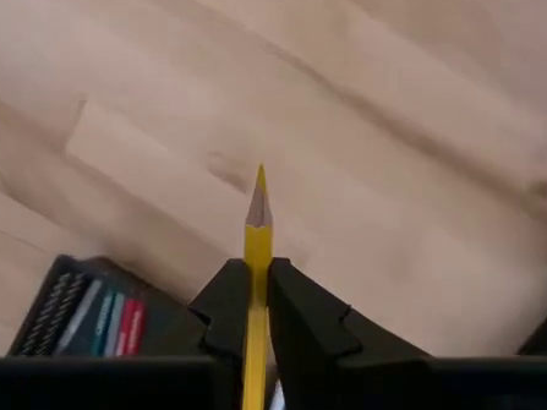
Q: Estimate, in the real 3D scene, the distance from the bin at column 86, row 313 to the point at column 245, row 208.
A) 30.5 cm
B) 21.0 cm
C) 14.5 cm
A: C
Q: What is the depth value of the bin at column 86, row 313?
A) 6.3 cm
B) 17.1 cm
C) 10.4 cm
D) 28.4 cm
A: D
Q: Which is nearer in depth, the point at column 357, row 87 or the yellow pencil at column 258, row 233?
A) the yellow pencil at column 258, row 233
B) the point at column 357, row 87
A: A
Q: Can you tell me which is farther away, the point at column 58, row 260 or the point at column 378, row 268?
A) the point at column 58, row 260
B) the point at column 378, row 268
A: B
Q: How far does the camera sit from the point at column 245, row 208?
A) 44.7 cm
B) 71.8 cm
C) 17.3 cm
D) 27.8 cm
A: D
